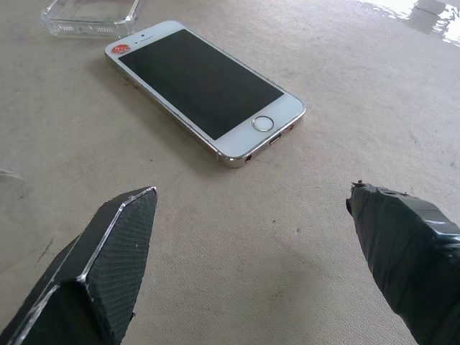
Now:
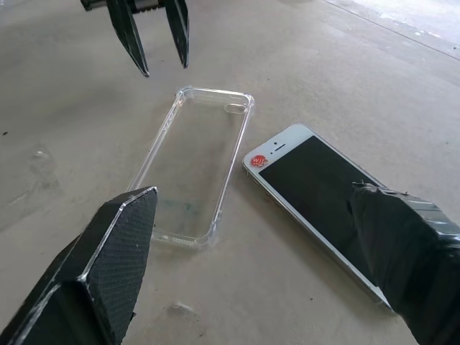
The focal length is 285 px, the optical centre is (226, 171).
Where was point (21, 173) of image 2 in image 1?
out of view
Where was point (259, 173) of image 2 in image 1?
[119, 58]
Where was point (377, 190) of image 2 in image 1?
on the gripper
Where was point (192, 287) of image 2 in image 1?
[19, 156]
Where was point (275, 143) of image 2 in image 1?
[142, 35]
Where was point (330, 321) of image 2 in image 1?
[164, 176]
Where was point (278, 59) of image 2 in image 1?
out of view
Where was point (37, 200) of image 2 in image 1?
out of view
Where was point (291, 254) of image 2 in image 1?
[138, 125]
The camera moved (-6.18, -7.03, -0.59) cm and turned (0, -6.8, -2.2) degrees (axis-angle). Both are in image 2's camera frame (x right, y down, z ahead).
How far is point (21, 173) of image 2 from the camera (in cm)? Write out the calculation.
In image 1: out of view, so can't triangulate
Depth ≈ 19.5 cm
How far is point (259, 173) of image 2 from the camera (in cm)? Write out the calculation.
In image 1: (119, 58)
Lens distortion: small
Without the rotation = (119, 58) rotated by (0, 6.8, 2.2) degrees = (160, 59)
Parallax in y = 59 - 173 = -114 px
Pixels from centre = 59 - 171 = -112 px
Depth = (focal length × move down - pixels from centre × move ahead) / parallax = (285 × (-7.03) - (-112) × (-0.59)) / (-114) = (-2003.55 - 66.08) / (-114) = -2069.63 / (-114) = 18.2 cm
